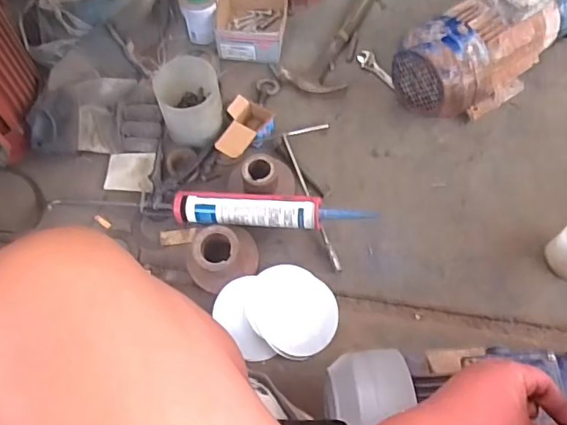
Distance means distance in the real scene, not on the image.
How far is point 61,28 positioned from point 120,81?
153mm

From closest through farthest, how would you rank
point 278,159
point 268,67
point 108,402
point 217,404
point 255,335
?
point 108,402
point 217,404
point 255,335
point 278,159
point 268,67

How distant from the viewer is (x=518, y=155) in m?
0.991

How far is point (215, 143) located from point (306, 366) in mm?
404

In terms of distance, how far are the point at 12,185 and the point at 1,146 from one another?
0.201 metres

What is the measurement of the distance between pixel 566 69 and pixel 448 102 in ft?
1.086

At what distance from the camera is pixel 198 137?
958 millimetres

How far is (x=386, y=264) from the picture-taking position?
907mm

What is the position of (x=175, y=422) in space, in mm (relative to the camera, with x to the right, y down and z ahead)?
(-69, 134, 345)

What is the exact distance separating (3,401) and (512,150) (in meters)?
0.923

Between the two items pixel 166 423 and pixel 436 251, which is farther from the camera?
pixel 436 251

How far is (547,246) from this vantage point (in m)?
0.894

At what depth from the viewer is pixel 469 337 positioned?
83.7cm

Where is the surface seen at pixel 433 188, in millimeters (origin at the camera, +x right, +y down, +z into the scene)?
(266, -43, 967)

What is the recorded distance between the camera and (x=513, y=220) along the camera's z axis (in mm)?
931

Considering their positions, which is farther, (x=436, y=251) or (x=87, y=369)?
(x=436, y=251)

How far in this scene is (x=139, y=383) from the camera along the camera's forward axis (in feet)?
1.100

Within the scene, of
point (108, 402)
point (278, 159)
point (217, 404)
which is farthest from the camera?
point (278, 159)

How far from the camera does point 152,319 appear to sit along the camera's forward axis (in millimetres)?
353

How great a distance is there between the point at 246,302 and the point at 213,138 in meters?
0.312

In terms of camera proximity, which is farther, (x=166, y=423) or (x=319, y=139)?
(x=319, y=139)

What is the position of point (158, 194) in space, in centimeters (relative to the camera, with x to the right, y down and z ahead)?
(-21.7, -3.1, 93.0)

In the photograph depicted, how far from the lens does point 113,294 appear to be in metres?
0.340
